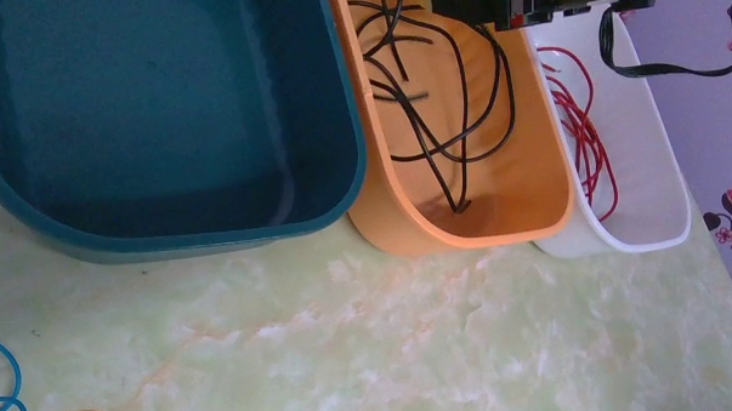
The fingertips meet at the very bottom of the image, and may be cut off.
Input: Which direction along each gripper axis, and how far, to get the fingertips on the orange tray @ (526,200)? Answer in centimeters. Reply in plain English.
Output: In the end effector's frame, the offset from the fingertips to the orange tray @ (526,200) is 12.8 centimeters to the right, 6.0 centimeters down and 26.0 centimeters forward.
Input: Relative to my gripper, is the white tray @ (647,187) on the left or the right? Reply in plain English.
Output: Aligning the TCP with the white tray @ (647,187) requires a shift to the right.
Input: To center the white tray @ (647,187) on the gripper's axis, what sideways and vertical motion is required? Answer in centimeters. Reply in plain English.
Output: To center the white tray @ (647,187) on the tool axis, the gripper moves 27.0 centimeters to the right and 8.1 centimeters down.
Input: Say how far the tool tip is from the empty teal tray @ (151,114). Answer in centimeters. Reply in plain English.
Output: Measured from the fingertips, the empty teal tray @ (151,114) is 21.9 centimeters away.
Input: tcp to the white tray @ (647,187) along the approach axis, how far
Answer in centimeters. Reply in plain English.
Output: Moving straight along its axis, the tool tip reaches the level of the white tray @ (647,187) after 34.6 centimeters.
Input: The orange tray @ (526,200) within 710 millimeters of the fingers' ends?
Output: Yes.
